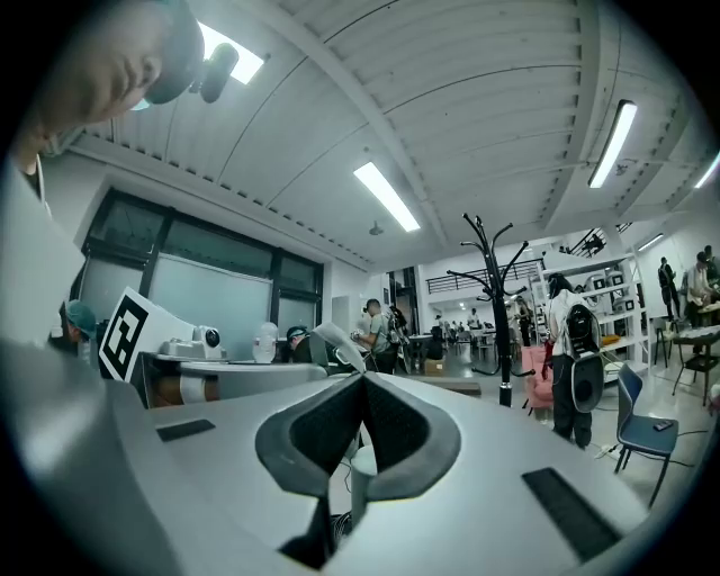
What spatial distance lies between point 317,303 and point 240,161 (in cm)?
248.3

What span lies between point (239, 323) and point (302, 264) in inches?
59.28

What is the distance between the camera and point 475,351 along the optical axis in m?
3.996

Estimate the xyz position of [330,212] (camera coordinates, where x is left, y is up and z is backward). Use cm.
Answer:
(45.9, 109.5, -228.0)

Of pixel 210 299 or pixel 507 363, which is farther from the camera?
pixel 210 299

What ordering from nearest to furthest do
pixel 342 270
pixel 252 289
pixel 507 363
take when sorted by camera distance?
pixel 507 363 < pixel 252 289 < pixel 342 270

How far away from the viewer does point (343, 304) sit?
283.9cm

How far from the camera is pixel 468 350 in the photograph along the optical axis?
4.276 m

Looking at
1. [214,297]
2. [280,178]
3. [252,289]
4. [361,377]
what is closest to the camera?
[361,377]

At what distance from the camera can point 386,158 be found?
1450 mm

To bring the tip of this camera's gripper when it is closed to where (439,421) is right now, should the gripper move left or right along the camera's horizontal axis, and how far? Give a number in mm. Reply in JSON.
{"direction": "right", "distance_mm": 36}

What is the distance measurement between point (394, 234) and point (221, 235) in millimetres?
2748

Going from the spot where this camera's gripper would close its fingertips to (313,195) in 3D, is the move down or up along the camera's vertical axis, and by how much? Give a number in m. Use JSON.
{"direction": "up", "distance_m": 1.226}

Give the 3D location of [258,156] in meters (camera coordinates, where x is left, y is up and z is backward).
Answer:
(1.047, 1.325, -1.290)

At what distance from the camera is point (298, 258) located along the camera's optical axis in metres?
2.999

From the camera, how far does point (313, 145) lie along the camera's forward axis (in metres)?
1.276

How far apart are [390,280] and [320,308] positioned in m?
2.601

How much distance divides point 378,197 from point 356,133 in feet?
2.076

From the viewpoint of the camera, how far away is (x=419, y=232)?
2.779 metres

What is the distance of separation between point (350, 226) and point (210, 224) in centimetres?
207.5

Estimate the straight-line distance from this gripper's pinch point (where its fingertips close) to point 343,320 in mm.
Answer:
2719

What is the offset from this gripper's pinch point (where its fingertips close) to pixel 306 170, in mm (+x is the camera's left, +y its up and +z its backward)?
(591, 1323, -1450)

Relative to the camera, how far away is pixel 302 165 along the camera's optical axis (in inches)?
58.61

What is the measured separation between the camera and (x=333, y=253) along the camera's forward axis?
3.185 m

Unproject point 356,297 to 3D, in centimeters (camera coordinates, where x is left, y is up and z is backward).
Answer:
(10.9, -16.1, -296.6)

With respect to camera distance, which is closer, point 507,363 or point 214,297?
point 507,363

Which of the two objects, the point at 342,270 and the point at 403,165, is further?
the point at 342,270
